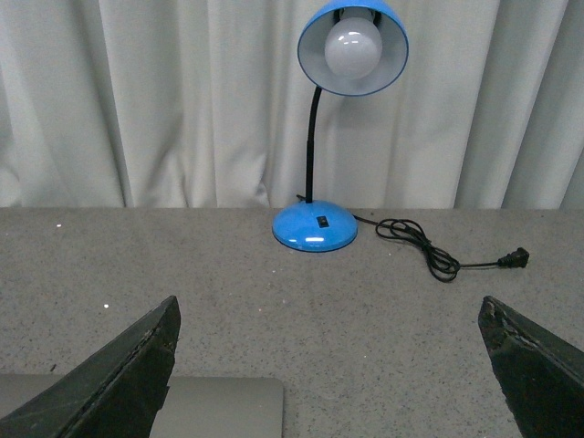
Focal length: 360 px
What distance is the laptop @ x=246, y=414 from the robot's fingertips, in centimeters? Return JSON. -> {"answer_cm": 27.0}
Left or right: which way must the jaws travel to line up with the lamp @ x=353, y=49? Return JSON. -> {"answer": "right"}
Is it an upward or downward move in the gripper's image to point at the lamp @ x=353, y=49? Return JSON. -> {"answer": "up"}
How much approach distance remains between the fingertips and the lamp @ x=353, y=49, in centimeters? Return JSON. -> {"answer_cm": 32.2}
